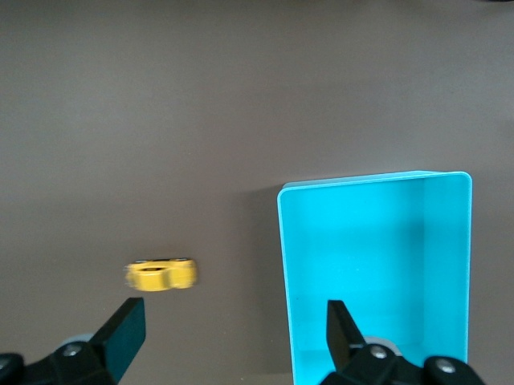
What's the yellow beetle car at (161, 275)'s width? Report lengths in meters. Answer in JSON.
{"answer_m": 0.050}
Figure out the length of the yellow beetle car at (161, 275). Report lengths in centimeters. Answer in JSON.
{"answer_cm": 12.3}
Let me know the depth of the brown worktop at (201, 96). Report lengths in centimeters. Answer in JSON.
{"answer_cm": 46.5}
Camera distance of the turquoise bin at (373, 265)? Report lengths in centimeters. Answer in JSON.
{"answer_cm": 50.4}
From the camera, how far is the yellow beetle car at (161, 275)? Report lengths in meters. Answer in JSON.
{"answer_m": 0.499}
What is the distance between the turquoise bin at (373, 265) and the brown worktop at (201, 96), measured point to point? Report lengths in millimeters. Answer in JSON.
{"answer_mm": 381}
